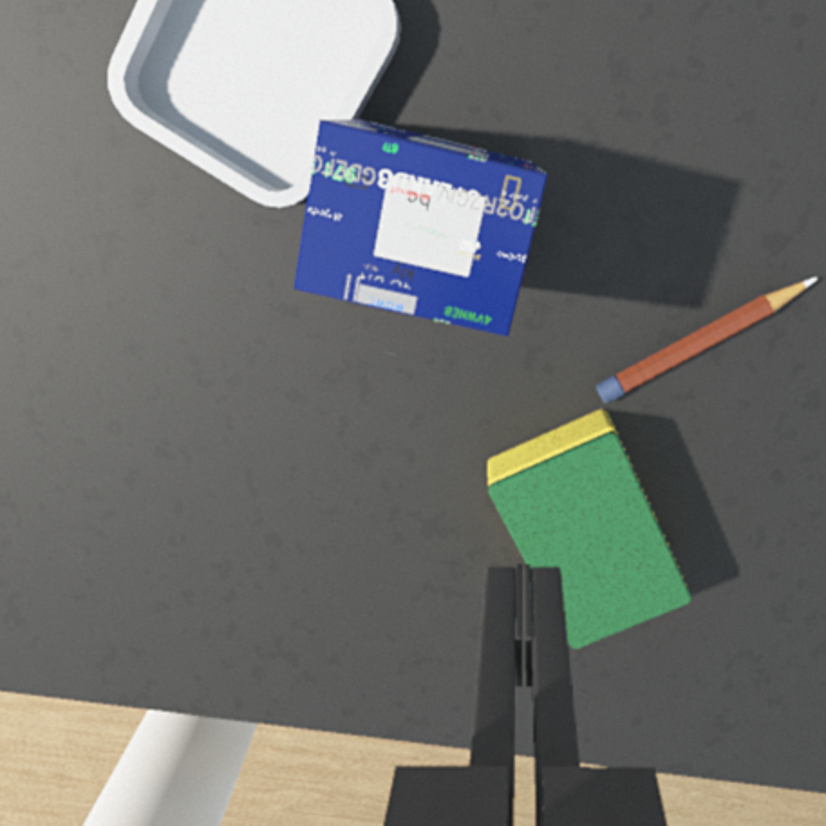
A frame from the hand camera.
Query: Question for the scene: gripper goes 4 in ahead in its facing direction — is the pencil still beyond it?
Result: Yes
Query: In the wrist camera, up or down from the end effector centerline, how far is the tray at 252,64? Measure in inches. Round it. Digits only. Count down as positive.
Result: -5
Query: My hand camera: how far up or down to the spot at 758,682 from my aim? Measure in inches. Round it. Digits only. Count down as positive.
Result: 7
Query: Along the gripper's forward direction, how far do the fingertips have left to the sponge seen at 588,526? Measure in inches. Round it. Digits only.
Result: 6
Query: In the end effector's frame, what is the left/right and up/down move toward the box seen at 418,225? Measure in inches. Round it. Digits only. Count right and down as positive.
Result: (-1, -3)
